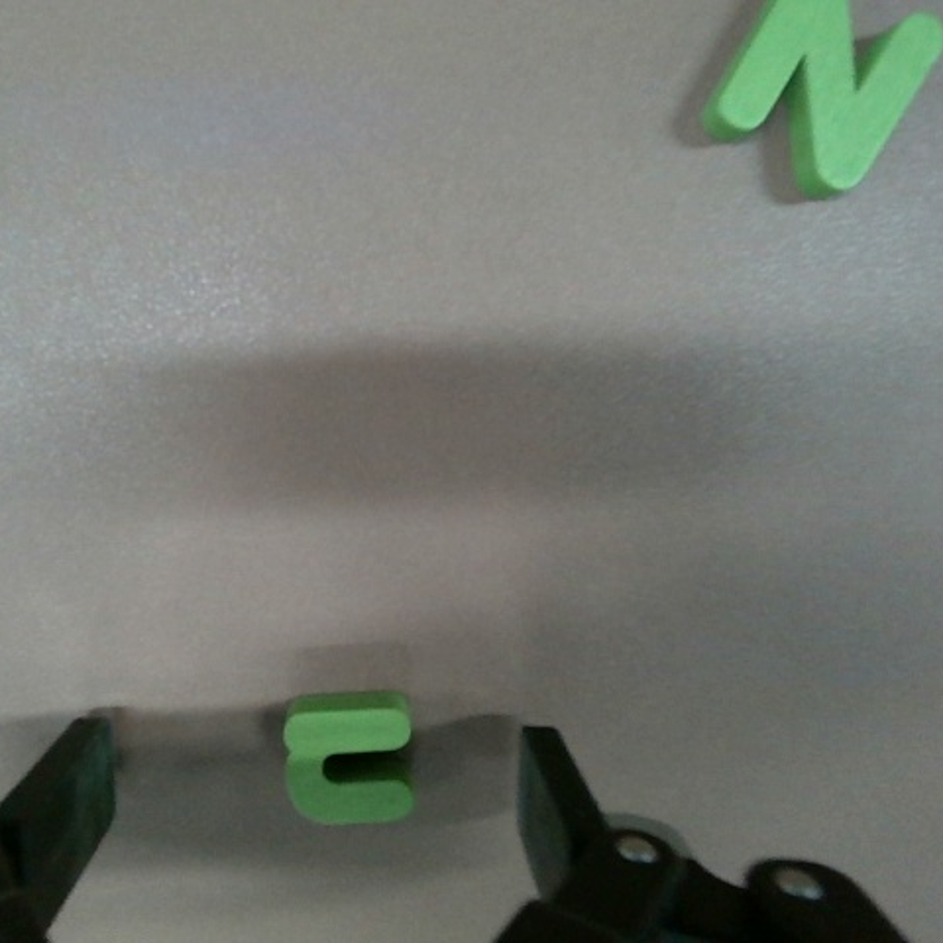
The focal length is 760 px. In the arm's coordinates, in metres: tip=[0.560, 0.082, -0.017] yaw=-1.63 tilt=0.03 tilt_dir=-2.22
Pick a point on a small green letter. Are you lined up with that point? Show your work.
Small green letter: pixel (350, 757)
Spot straight below the gripper: (315, 767)
Gap right in the image ≈ 0.009 m
Gap up in the image ≈ 0.008 m
Image right, in the arm's axes = (cos(yaw), sin(yaw)) = (cos(-1.63), sin(-1.63)) = (-0.059, -0.998)
Image up, in the arm's axes = (-sin(yaw), cos(yaw)) = (0.998, -0.059)
Move = gap right * image right + gap up * image up = 0.009 * (-0.059, -0.998) + 0.008 * (0.998, -0.059) = (0.007, -0.009) m
Target = tip + move = (0.560, 0.082) + (0.007, -0.009) = (0.567, 0.073) m
Length of the move = sqrt(0.007^2 + (-0.009)^2) = 0.011 m
Lined up (within 0.02 m)? 0.011 < 0.02, so yes
